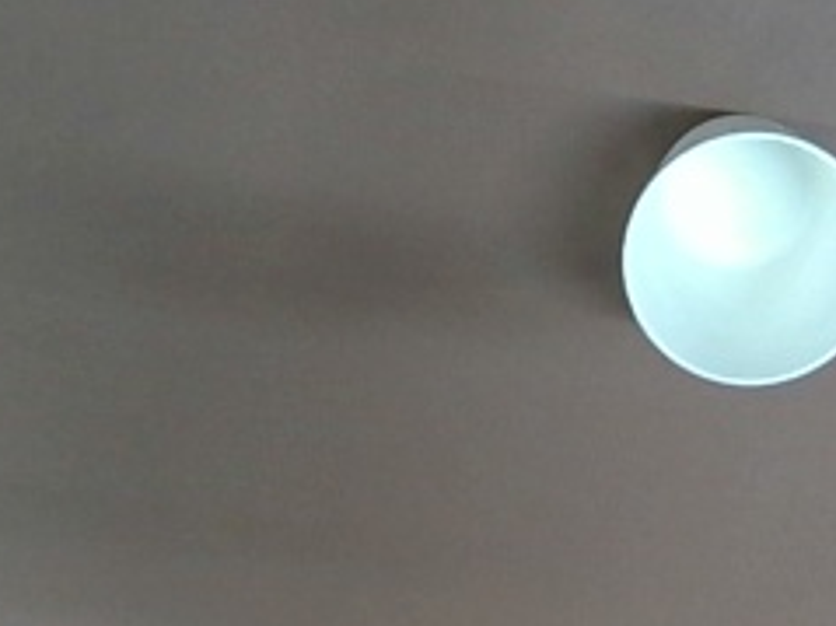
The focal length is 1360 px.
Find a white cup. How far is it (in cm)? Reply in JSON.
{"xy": [753, 236], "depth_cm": 45.9}
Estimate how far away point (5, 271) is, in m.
0.497
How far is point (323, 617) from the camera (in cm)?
54.4
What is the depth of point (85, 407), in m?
0.515
